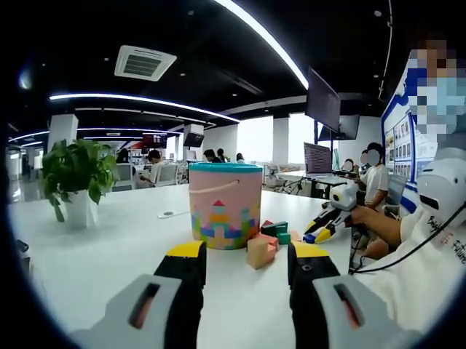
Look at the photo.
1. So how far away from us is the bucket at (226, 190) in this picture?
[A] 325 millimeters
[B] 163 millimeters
[A]
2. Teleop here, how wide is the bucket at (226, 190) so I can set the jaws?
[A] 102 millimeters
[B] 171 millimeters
[B]
